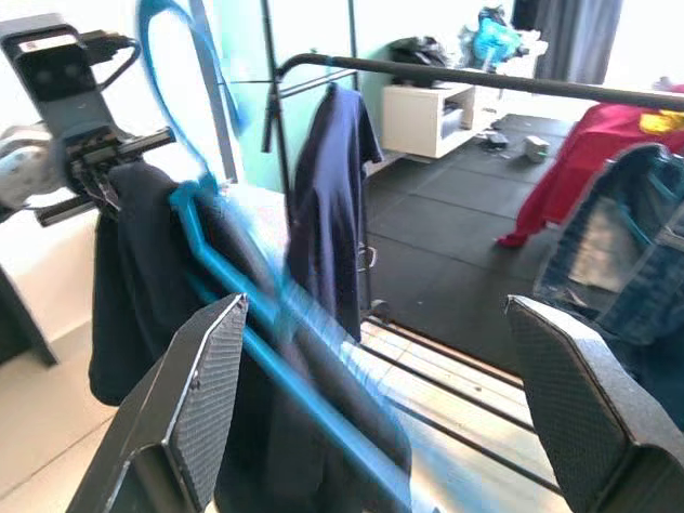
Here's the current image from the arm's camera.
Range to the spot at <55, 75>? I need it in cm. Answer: 28.0 cm
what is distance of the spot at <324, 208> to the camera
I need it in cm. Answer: 71.6 cm
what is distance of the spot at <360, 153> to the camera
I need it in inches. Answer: 30.9 in
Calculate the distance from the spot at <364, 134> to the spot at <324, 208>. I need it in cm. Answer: 17.5 cm
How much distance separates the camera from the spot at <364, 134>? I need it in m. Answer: 0.791 m
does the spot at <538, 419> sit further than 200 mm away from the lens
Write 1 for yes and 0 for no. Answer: 0
